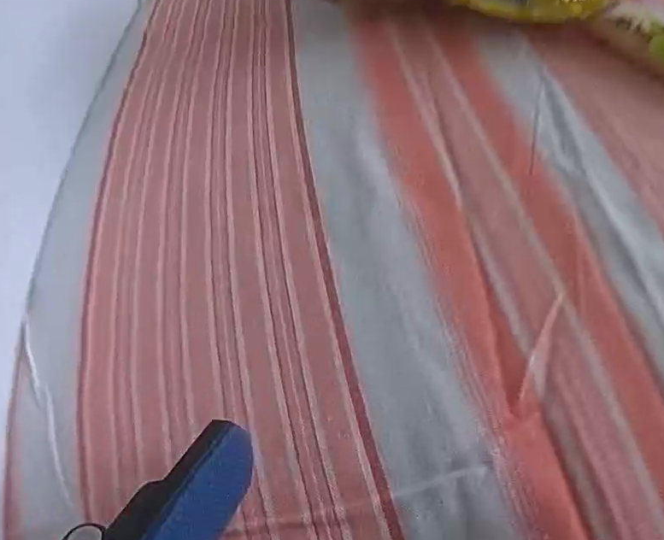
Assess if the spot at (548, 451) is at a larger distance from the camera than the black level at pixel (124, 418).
There isn't a black level in this view.
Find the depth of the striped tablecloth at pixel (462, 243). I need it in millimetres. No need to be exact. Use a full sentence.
The estimated depth of the striped tablecloth at pixel (462, 243) from the camera is 163 mm.
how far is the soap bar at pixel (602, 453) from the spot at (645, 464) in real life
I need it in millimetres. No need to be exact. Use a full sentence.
I'd need a view that shows the soap bar, and this one doesn't.
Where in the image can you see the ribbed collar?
I don't see the ribbed collar anywhere in the frame.
